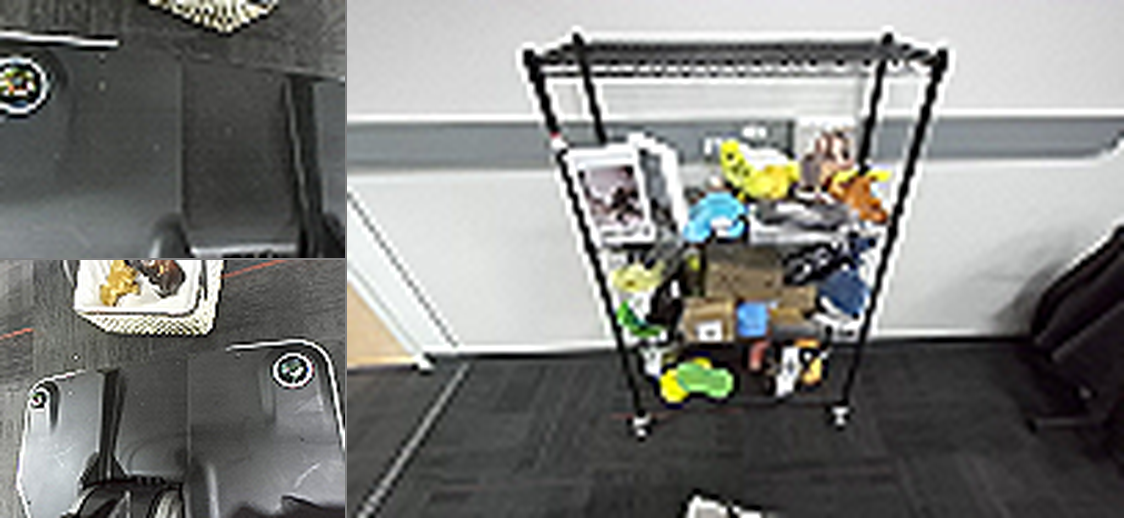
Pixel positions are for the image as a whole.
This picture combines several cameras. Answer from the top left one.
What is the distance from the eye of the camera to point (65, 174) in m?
0.412

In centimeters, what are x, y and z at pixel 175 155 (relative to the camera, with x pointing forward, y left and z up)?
(45.9, -0.3, -3.1)

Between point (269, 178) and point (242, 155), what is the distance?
48 millimetres

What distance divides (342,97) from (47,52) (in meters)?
0.395

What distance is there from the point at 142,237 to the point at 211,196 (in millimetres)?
106

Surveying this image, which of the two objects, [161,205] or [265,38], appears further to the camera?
[265,38]

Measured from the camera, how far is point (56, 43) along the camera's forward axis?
433mm

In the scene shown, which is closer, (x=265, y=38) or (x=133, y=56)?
(x=133, y=56)

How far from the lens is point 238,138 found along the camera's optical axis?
527 mm

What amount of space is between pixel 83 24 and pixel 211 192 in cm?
38.6

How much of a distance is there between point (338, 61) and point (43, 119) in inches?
28.43

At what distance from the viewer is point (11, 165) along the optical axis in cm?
39.5

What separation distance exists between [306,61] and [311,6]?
0.126 metres

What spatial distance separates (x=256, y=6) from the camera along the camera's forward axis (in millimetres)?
648

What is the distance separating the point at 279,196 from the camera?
0.528 m

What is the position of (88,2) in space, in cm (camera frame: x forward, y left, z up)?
(70.8, 14.5, 22.0)

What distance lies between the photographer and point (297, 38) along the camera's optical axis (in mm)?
866

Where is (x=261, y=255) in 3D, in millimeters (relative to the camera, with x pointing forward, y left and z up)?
(500, -110, -157)

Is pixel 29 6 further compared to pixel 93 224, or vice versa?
pixel 29 6

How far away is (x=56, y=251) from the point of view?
399 mm

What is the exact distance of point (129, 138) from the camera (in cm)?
44.2
